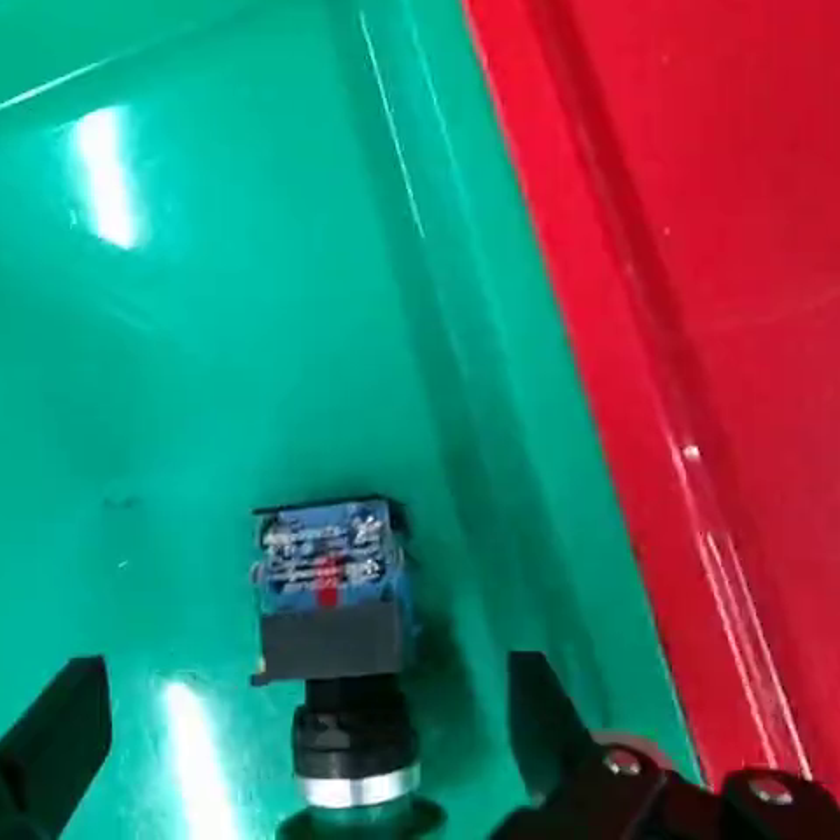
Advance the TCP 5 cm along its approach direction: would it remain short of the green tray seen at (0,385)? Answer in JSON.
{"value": true}
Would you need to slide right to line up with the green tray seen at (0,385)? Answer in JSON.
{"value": false}
